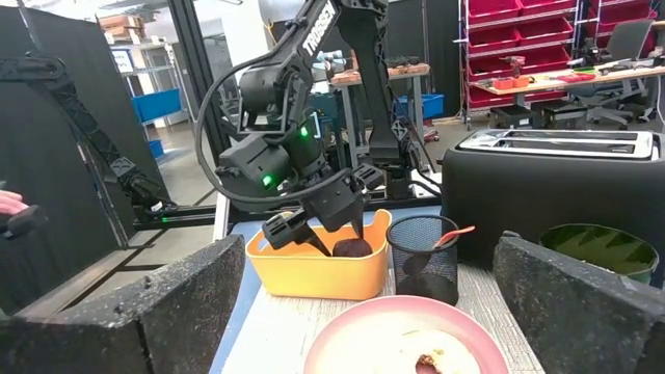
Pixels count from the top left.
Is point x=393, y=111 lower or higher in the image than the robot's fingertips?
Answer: Higher
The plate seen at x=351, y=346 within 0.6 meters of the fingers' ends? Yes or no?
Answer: Yes
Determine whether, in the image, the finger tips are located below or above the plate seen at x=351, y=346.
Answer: Above
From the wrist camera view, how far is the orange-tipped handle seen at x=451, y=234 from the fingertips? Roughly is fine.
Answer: 25 centimeters
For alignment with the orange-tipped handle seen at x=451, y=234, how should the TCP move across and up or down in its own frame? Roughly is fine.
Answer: 11 centimeters to the right, 10 centimeters down
